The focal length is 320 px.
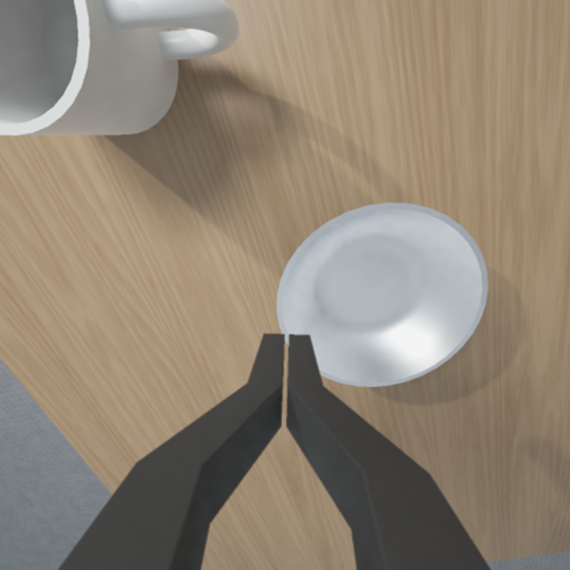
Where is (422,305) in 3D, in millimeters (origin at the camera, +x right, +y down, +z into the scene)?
(87, 13, 203)

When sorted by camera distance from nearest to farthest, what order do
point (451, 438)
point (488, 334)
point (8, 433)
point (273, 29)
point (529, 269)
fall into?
point (273, 29) < point (529, 269) < point (488, 334) < point (451, 438) < point (8, 433)

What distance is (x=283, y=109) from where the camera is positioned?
0.540 feet

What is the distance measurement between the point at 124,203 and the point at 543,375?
307 millimetres

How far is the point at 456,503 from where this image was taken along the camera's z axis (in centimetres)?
30.0

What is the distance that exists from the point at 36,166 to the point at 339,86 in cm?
17.1

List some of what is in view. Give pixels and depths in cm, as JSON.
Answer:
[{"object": "mug", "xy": [108, 61], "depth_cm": 10.2}, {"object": "bowl", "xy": [384, 293], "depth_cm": 20.4}]

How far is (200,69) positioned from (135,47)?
0.160 ft

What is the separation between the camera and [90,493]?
61.33 inches

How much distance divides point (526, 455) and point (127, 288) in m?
0.343

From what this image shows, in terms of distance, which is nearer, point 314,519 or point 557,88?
point 557,88

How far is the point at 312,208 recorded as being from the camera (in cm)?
18.6

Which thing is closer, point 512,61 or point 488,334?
point 512,61

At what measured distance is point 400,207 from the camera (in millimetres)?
154

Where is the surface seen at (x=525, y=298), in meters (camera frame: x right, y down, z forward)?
(0.156, 0.009, 0.208)

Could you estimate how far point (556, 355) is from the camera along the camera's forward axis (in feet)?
0.742

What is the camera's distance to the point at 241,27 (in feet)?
0.494

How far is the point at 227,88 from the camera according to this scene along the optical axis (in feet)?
0.529
